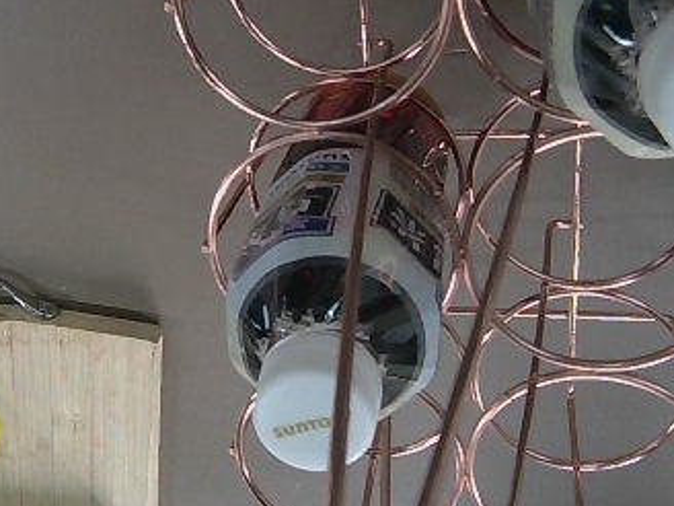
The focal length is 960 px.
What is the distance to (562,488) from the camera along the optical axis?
58.3 centimetres

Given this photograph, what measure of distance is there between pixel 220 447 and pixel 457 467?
142 mm

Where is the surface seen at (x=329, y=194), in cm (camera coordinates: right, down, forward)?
(-0.2, -2.0, 32.3)

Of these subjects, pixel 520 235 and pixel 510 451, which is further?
pixel 510 451

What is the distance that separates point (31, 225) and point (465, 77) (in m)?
0.240

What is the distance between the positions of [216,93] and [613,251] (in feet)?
0.700

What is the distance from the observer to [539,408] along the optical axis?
1.806 feet

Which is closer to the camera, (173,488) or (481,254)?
(481,254)

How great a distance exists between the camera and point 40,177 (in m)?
0.487

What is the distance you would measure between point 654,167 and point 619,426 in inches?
6.52

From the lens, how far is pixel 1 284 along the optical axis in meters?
0.518

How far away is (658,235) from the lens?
483 mm

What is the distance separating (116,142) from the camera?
473 millimetres

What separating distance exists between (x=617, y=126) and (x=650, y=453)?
1.128 feet

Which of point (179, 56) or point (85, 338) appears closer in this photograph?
point (179, 56)

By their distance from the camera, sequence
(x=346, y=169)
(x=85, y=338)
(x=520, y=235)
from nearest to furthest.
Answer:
1. (x=346, y=169)
2. (x=520, y=235)
3. (x=85, y=338)

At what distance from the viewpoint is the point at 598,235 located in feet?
1.593

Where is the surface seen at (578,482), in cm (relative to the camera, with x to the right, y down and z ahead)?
(14.0, 13.3, 57.0)

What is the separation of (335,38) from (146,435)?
0.875 ft

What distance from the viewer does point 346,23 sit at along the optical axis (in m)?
0.432

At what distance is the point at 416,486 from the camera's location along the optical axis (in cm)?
59.1

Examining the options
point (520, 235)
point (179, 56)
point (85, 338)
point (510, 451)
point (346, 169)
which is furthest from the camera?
point (510, 451)

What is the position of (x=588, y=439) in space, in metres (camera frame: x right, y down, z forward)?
(0.143, 0.106, 0.560)
